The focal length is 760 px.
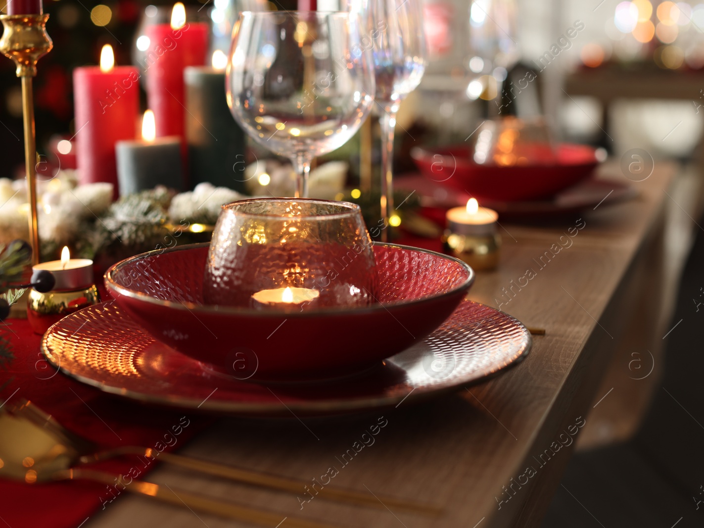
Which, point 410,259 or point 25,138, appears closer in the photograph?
point 410,259

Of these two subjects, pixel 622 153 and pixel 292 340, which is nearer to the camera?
pixel 292 340

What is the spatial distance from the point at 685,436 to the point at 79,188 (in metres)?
0.85

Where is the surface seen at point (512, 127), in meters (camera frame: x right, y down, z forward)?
(0.22, -0.19, 1.05)

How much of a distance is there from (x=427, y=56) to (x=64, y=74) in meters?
1.71

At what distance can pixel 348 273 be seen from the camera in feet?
1.39

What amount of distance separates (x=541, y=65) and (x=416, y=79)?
13.6ft

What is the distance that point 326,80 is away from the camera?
0.65m

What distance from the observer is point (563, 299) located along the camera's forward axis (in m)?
0.65

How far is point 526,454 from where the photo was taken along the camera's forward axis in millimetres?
378

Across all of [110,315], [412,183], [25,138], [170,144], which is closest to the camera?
[110,315]

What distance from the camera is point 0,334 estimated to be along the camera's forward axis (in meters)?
0.53

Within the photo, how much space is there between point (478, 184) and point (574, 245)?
6.0 inches

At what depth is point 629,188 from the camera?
3.51 feet

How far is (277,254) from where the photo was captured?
0.41 meters

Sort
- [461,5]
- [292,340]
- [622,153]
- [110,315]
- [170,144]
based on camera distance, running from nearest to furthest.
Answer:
[292,340] → [110,315] → [170,144] → [461,5] → [622,153]

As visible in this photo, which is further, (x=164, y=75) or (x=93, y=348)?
(x=164, y=75)

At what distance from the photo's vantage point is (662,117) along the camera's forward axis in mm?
5917

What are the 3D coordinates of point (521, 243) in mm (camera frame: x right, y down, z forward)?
(195, -23, 876)

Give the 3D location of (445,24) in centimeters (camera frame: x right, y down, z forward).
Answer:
(20, -52, 164)

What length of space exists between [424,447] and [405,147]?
0.97 meters

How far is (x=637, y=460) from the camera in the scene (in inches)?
39.7

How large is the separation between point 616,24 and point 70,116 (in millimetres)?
4754
